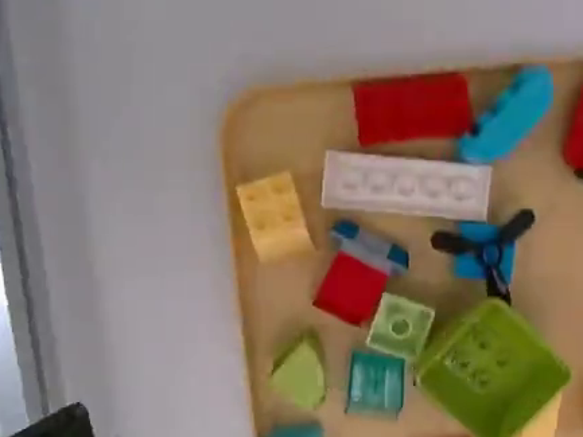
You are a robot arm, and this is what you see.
Input: If the left and right halves of the photo were swapped, would the green block near <489, 370> end up in the left half?
Output: yes
Input: If someone crossed the green block near <489, 370> over to the gripper's opposite side, would it move right or left as seen by the camera?
Output: left
Input: If I want to set a napkin beside the pale yellow block near <271, 205> on the side away from the white block near <360, 182>, which side of the pale yellow block near <271, 205> is that in the image, left or right?
Output: left
Input: If a sheet were pulled sideways across the picture so it covered the pale yellow block near <271, 205> before the white block near <360, 182>, which side would it come from, right or left?
Output: left
